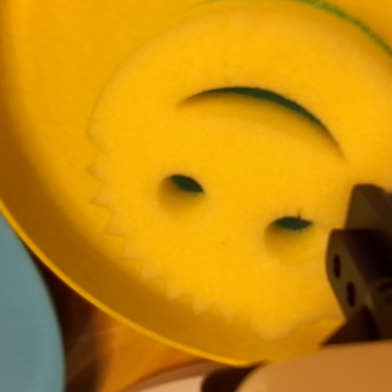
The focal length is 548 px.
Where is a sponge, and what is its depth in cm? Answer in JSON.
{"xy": [249, 144], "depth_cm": 15.3}
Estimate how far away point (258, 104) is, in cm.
15.1
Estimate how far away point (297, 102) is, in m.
0.146
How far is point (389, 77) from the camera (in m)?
0.137
